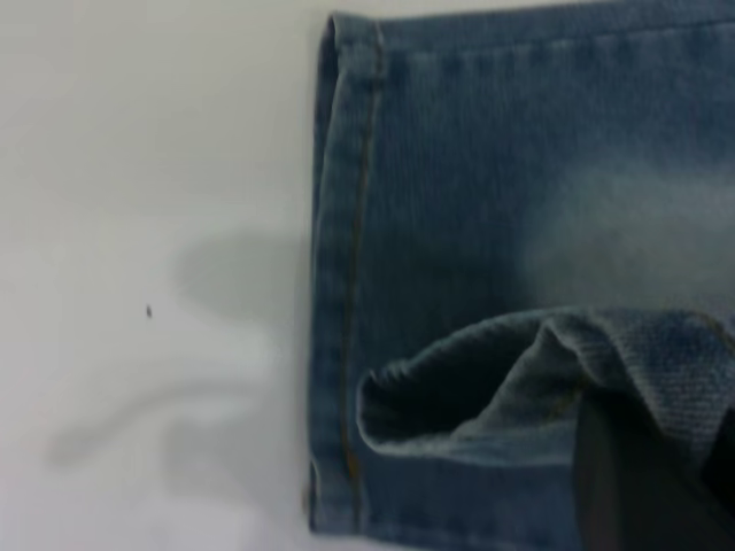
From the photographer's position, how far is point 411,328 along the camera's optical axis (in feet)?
0.759

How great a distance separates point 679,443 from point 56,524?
0.201 metres

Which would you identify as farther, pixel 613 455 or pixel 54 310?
pixel 54 310

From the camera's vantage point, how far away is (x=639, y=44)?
236 millimetres

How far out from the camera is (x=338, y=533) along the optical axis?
0.747 feet

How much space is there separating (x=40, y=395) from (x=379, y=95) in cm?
15.5

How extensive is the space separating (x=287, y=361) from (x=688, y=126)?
153 mm

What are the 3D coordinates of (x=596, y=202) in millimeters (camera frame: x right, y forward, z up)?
(71, 229, 26)

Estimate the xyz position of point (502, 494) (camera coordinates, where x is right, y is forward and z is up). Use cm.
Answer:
(4.0, 22.4, -6.7)

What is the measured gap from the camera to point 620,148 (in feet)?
0.757

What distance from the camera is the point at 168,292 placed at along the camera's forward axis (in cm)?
24.6

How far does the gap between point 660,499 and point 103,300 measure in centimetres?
20.3

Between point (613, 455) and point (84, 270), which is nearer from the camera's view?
point (613, 455)

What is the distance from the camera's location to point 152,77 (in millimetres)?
263

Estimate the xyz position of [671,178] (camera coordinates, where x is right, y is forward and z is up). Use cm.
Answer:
(9.4, 22.6, 3.4)

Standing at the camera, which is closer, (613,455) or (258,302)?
(613,455)

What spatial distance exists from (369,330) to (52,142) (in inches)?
5.30

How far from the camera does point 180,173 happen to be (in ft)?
0.840

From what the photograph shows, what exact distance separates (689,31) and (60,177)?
0.729 feet

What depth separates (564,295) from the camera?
0.225 metres

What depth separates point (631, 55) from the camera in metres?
0.236
